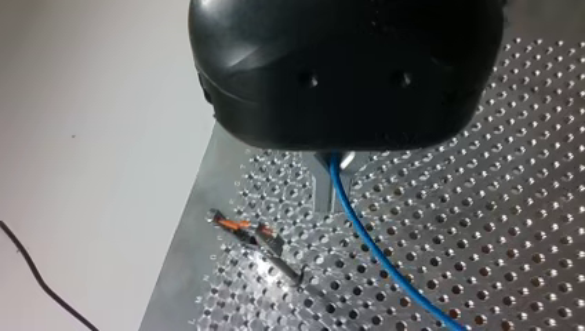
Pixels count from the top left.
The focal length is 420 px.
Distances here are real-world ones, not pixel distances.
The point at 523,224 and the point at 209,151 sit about 32 centimeters from each other.
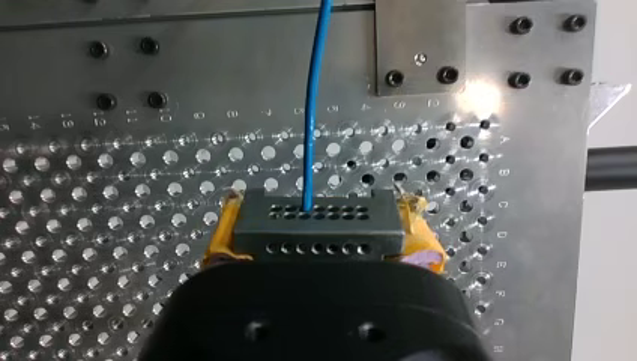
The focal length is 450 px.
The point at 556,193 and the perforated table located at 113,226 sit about 28 centimeters from each other.
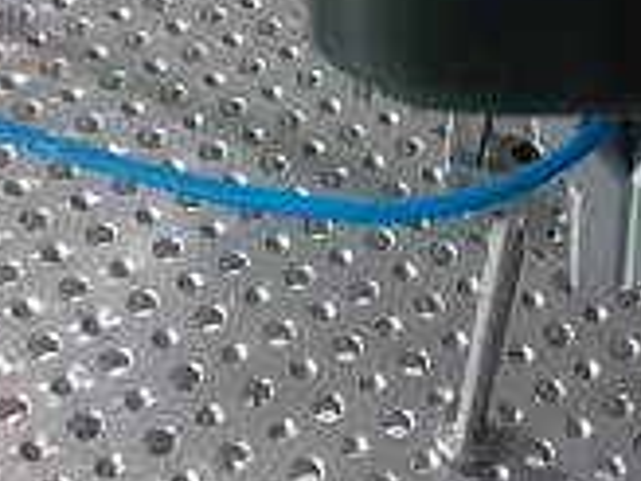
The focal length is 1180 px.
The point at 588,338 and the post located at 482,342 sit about 8 centimeters from each other.
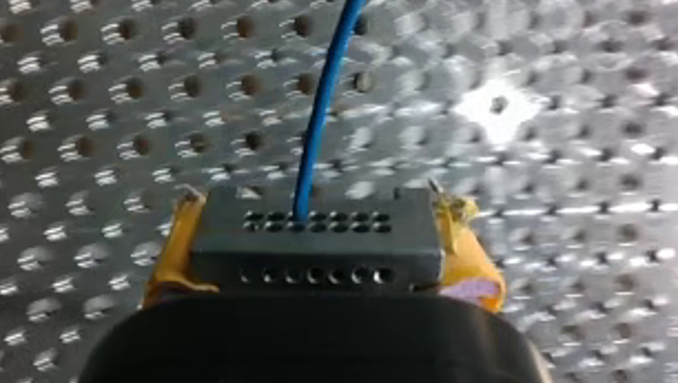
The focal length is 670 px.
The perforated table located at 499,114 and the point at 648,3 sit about 7 centimeters from each other.
